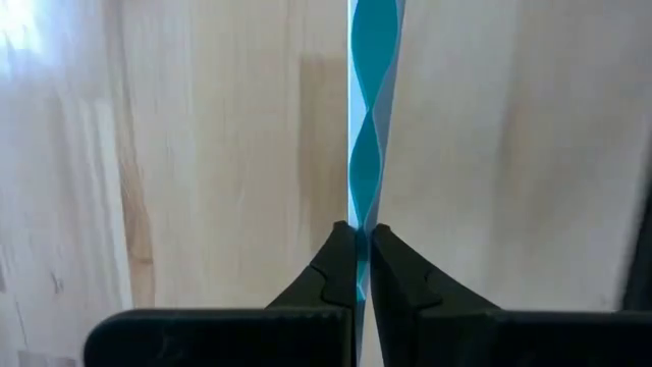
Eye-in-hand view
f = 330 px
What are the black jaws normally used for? Gripping and holding objects
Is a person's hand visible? No, there is no hand in view.
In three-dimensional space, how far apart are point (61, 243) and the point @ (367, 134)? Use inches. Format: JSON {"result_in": 7.5}
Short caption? Gripper holding a teal and silver strip
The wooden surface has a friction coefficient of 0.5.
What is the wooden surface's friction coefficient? The wooden surface's friction coefficient is 0.5.
